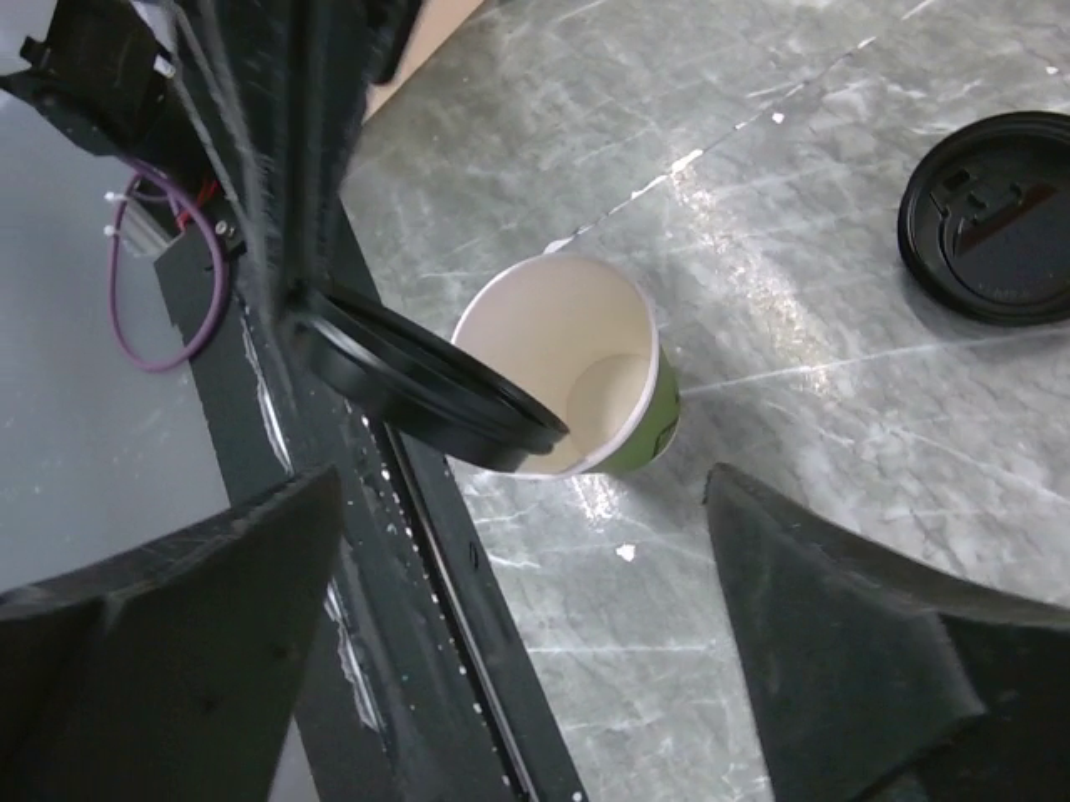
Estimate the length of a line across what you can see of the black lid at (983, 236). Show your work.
Physical size ≈ 8.8 cm
Edge pixels: (983, 121), (983, 319)
Size in pixels = 319 - 121 = 198 px
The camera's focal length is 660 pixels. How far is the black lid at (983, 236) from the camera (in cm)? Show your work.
Depth = focal length · physical size / size in pixels = 660 · 8.8 / 198 = 29.3 cm
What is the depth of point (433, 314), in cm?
41.1
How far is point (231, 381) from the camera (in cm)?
45.8
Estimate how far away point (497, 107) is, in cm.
42.5
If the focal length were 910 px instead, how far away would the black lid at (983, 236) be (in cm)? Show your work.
Depth = focal length · physical size / size in pixels = 910 · 8.8 / 198 = 40.4 cm
